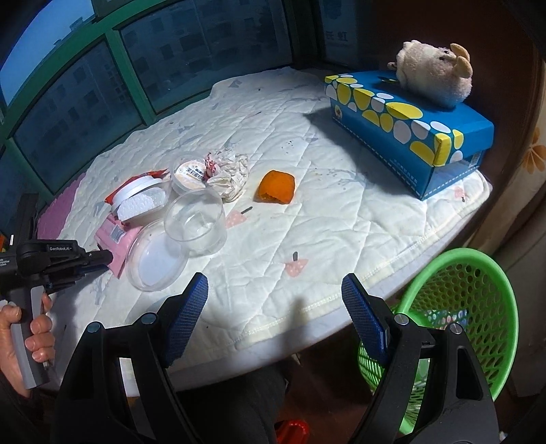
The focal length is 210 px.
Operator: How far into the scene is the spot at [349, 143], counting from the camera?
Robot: ~11.2 in
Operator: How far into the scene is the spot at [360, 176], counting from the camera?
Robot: ~9.5 in
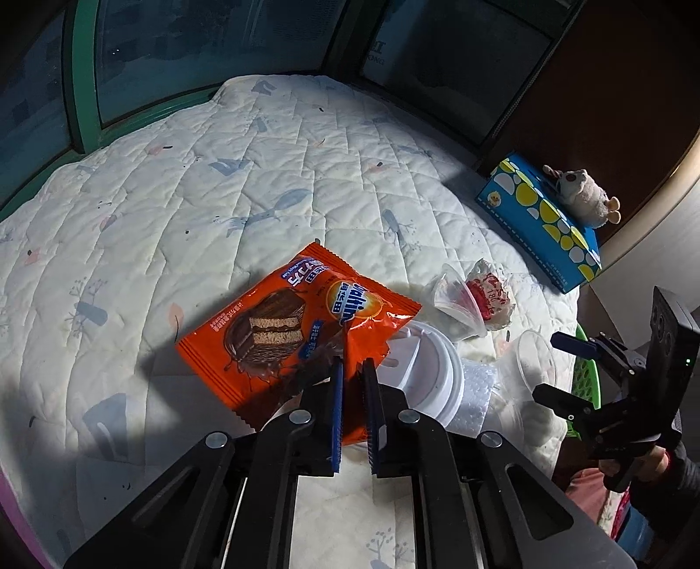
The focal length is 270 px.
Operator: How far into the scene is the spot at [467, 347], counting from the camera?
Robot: ~9.1 in
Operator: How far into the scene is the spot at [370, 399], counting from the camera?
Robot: ~3.4 in
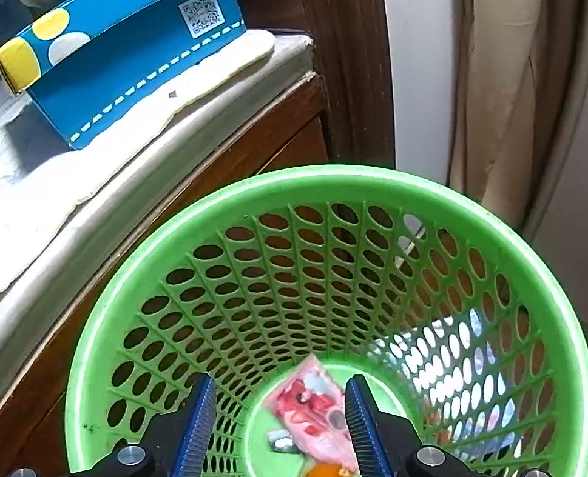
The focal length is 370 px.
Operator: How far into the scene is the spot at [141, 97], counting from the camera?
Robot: ~8.7 in
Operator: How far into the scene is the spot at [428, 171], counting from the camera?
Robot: ~25.2 in
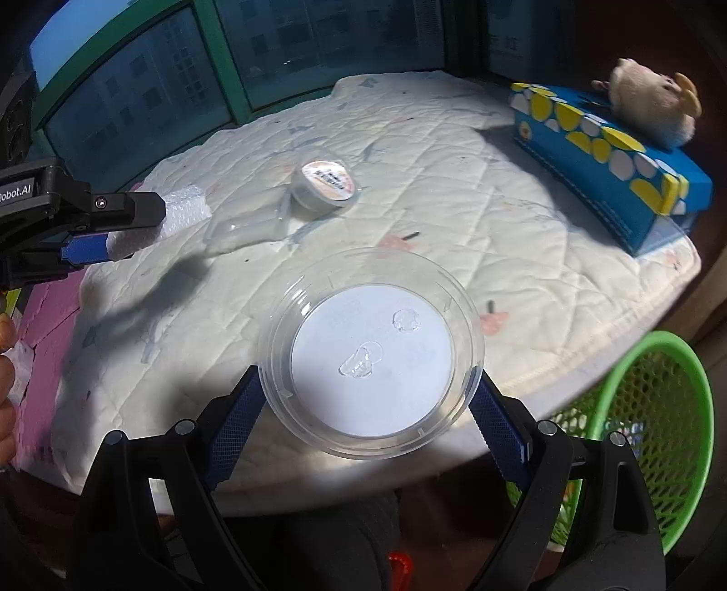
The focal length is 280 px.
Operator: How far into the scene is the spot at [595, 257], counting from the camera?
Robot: ~6.6 in
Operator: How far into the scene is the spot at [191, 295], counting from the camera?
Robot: ~8.9 in
